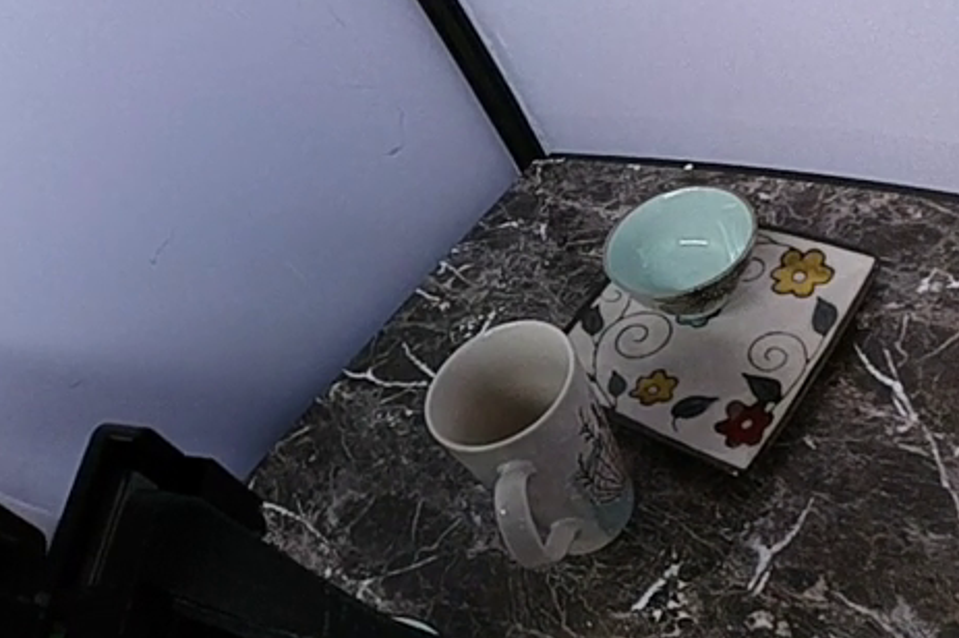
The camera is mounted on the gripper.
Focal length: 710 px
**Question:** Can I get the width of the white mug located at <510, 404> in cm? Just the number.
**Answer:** 7.7

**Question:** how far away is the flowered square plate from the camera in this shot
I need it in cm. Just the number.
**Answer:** 45.9

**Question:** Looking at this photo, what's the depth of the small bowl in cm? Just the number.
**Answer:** 51.3

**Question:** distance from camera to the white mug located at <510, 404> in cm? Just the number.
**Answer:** 42.8

